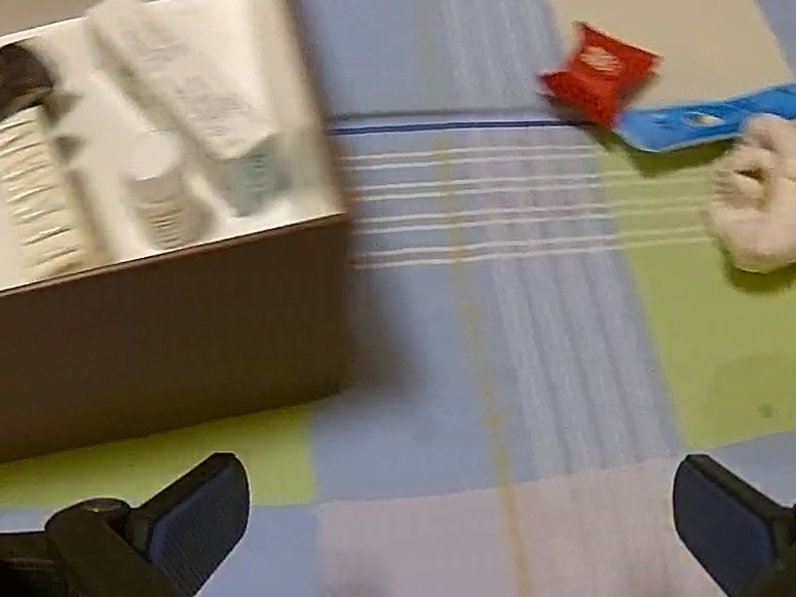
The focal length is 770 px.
Query: After a vertical flip of this frame, where would the red packet at (600, 70) appear: left or right?
Result: Right
Query: Turn the picture a quarter turn clockwise: would the white bottle at (160, 201) be above or below the blue tube?
Result: Above
Query: Starting above the blue tube, does the gripper need to move right in the image to reach the red packet at (600, 70)?
Result: No
Query: Which vertical edge of the picture, left or right, is nearest to the white cloth at (778, 210)?
Result: Right
